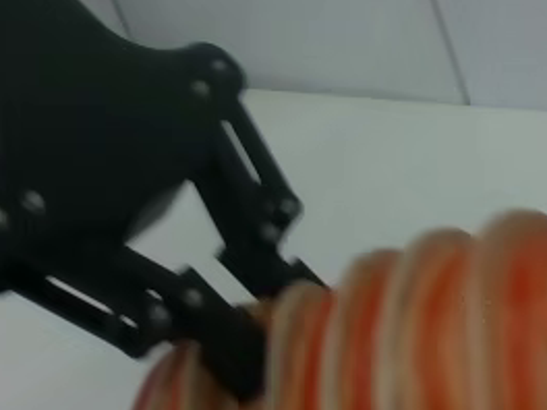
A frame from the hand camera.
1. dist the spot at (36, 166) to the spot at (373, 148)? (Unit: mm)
480 millimeters
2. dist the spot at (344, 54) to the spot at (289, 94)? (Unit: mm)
75 millimeters
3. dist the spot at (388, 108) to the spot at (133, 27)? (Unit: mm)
357 millimeters
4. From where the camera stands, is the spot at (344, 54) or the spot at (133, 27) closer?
the spot at (344, 54)
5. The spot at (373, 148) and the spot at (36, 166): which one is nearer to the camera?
the spot at (36, 166)
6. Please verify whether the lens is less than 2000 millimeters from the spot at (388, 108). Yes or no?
yes
